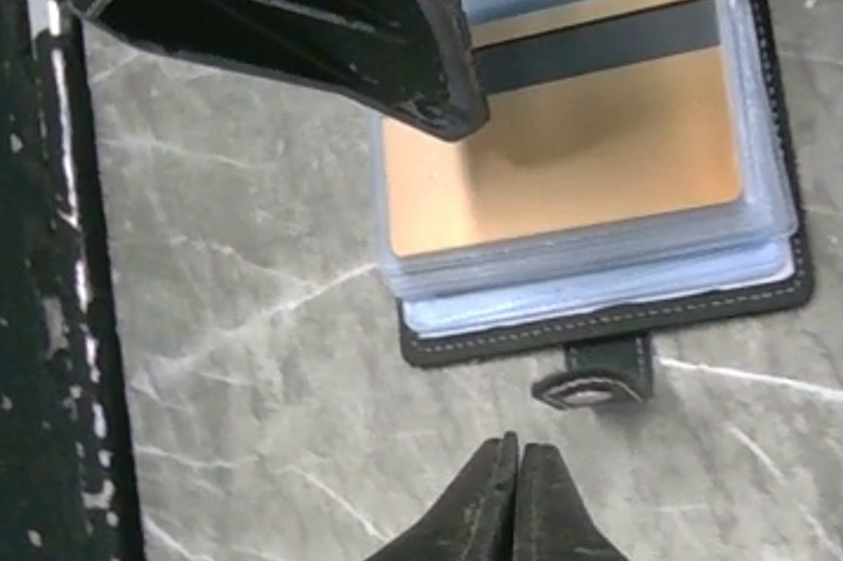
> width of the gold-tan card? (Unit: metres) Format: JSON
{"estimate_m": 0.053}
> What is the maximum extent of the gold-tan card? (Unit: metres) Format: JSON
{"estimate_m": 0.084}
